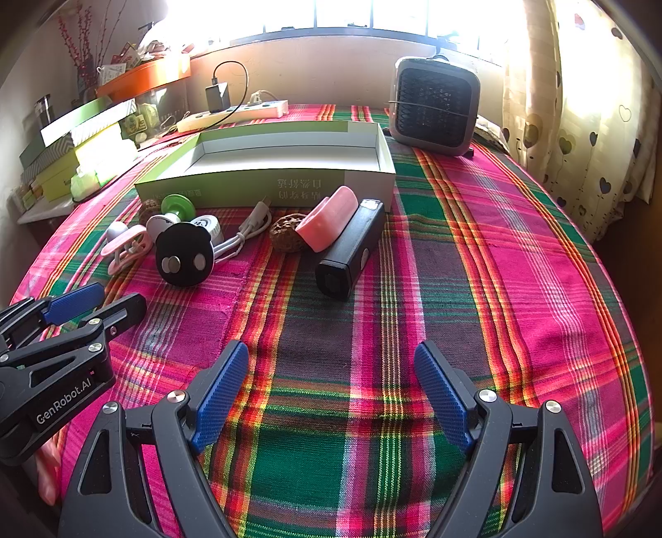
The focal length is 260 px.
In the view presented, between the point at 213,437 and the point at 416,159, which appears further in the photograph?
the point at 416,159

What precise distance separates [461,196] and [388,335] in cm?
17.6

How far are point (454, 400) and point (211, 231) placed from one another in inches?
6.53

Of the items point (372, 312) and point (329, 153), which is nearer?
point (372, 312)

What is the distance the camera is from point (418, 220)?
0.623 feet

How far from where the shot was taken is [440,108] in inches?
9.64

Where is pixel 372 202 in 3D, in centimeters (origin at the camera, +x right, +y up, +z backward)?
(2.8, 4.8, -15.8)

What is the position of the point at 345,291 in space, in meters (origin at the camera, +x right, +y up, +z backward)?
(0.008, -0.008, -0.134)

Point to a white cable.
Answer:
(244, 233)

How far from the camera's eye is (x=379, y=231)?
16.0 cm

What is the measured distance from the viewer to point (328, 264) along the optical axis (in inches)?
4.93

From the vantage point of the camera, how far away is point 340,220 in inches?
5.56

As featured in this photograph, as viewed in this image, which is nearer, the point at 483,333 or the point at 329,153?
the point at 483,333

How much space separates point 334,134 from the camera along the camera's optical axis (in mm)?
279

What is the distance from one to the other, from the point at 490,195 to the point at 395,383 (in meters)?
0.234

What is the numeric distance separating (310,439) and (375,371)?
1.76 inches

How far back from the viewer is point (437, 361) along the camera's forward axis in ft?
0.295

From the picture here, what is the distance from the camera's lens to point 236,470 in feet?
0.265
